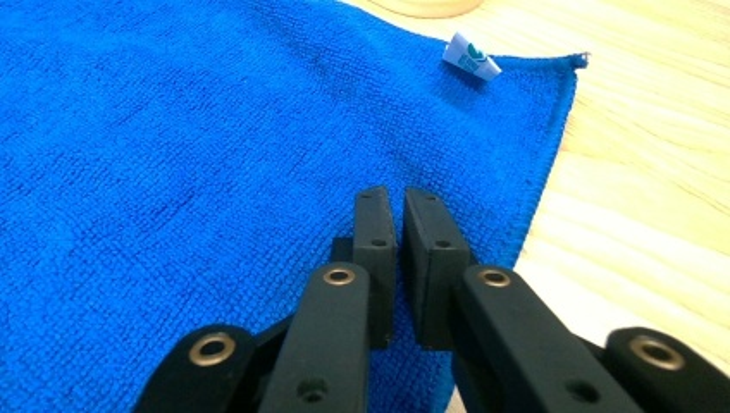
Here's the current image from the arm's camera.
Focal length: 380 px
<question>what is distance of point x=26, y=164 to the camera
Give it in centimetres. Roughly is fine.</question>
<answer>Close to 11 cm.</answer>
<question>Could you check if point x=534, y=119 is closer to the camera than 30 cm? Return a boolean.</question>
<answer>True</answer>
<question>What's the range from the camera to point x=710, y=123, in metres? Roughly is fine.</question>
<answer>That's 0.15 m.</answer>
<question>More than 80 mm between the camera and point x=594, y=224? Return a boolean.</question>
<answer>True</answer>
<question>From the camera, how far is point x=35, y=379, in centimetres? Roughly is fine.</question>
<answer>Roughly 8 cm.</answer>
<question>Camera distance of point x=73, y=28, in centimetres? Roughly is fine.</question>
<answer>16 cm.</answer>
